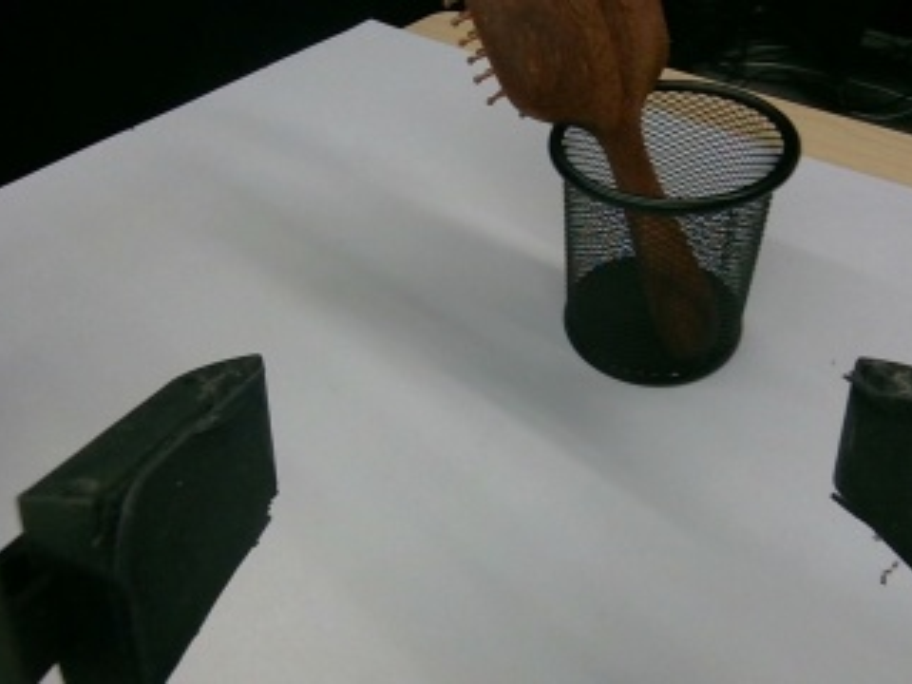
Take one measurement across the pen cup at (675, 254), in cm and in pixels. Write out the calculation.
Physical size: about 12.4 cm
Endpoints: (675, 84), (675, 383)
Apparent size = 383 - 84 = 299 px
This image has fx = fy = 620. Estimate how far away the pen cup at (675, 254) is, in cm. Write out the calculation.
Distance = focal length * physical size / apparent size = 620 * 12.4 / 299 = 25.7 cm
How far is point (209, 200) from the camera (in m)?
0.40
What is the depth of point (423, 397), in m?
0.28
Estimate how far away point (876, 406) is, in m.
0.08
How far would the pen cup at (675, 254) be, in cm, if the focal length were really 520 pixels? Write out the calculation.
Distance = focal length * physical size / apparent size = 520 * 12.4 / 299 = 21.6 cm
